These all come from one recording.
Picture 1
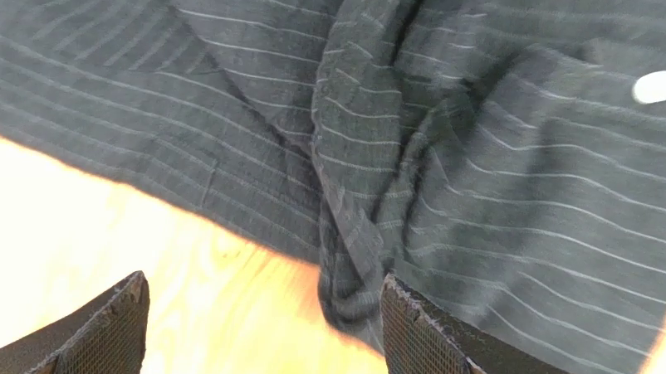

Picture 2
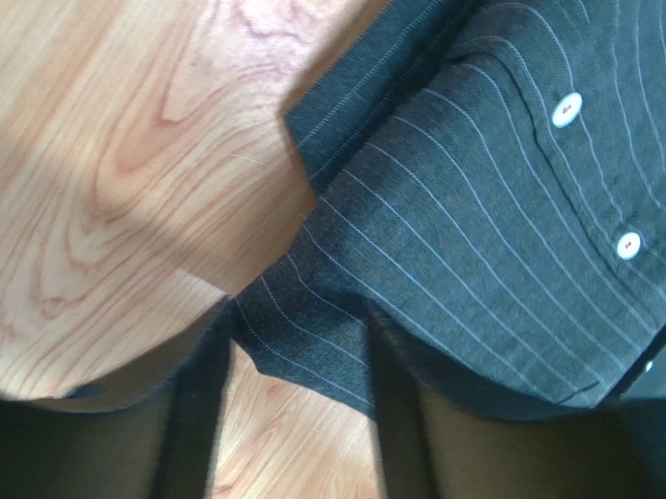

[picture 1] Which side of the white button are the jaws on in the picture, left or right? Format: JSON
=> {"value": "left"}
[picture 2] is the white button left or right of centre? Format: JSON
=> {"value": "right"}
